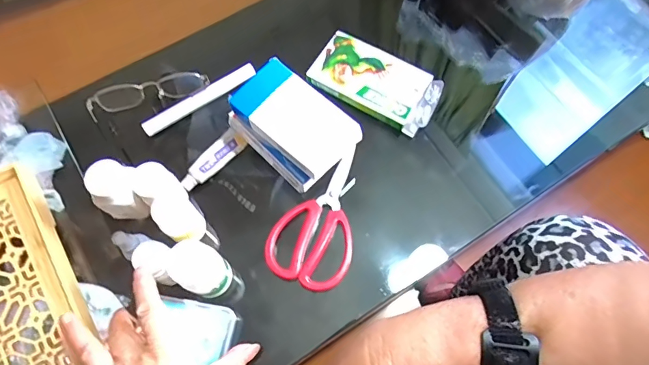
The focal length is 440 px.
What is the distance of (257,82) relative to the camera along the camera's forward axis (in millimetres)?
436

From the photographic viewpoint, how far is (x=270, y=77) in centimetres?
43.8

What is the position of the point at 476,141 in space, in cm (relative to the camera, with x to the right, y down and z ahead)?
(85.3, -23.2, 245.1)

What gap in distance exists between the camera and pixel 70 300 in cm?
41.0

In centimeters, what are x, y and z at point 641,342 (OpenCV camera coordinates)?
(19.3, 9.8, 26.6)

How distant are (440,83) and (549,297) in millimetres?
270

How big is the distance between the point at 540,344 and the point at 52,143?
0.765 m

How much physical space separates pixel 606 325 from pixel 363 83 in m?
0.333

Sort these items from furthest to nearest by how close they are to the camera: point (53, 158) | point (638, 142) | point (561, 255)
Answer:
point (638, 142)
point (53, 158)
point (561, 255)

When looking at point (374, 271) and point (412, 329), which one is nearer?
point (412, 329)

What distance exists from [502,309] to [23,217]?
46.3 cm

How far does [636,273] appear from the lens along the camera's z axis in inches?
11.34

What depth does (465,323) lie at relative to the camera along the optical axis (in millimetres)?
307

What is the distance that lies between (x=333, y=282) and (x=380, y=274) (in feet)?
7.791

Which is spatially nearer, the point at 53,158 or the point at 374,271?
the point at 53,158

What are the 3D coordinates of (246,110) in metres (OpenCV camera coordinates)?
(-0.077, -0.071, 0.431)

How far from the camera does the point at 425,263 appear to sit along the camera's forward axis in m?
2.089

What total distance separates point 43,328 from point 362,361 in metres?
0.307

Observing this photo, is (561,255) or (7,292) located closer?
(561,255)

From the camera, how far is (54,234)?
1.463 feet

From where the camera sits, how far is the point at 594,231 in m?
0.366

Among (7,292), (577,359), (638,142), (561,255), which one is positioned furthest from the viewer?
(638,142)

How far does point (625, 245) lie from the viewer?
35.7 cm
